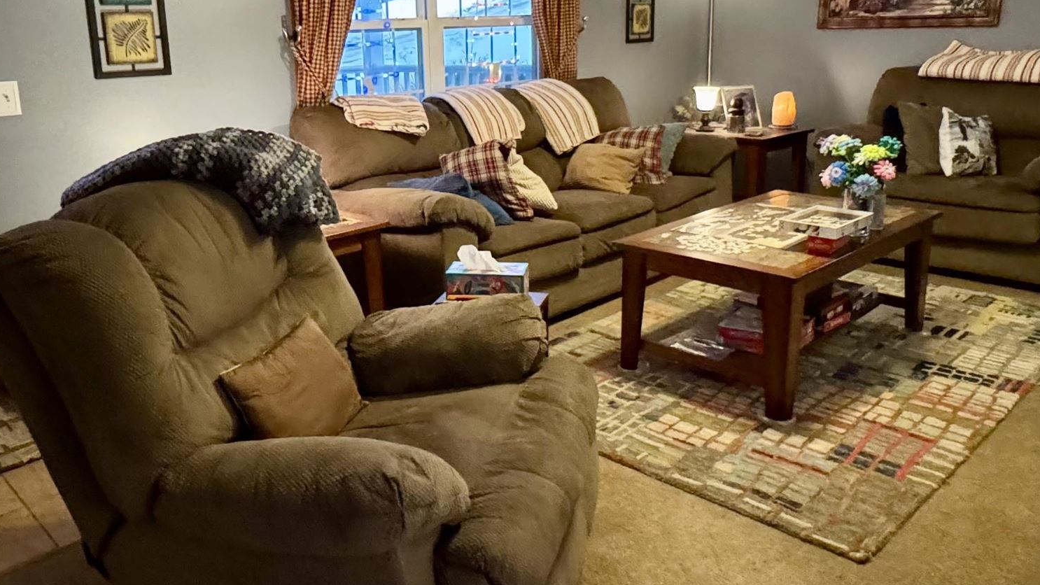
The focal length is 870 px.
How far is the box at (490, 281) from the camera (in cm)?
256.9
